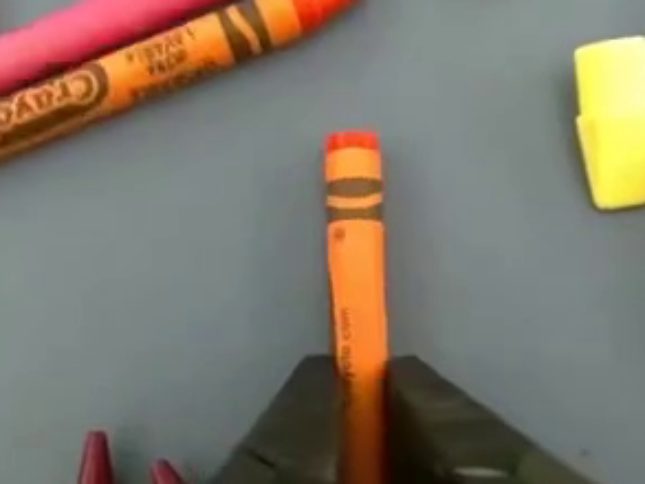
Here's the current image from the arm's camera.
Can you estimate how far point [419, 339] is from the orange crayon at [355, 304]? -> 1.2 cm.
What is the depth value of point [423, 23]? -> 11.4 cm.
What's the camera depth reading for the orange crayon at [355, 304]? -> 10.0 cm.
